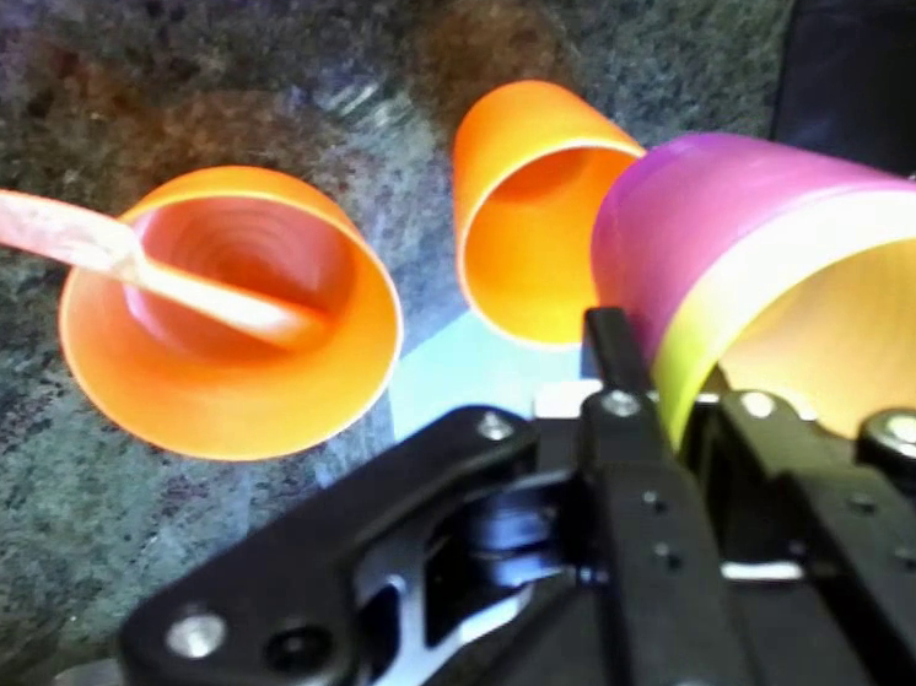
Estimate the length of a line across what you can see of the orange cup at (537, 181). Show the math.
True span ≈ 8.7 cm
Edge pixels: (492, 325), (567, 90)
Span in pixels = √((567 - 492)² + (325 - 90)²) = 247 px
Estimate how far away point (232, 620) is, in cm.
8.6
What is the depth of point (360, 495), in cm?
10.6
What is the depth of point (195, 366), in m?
0.381
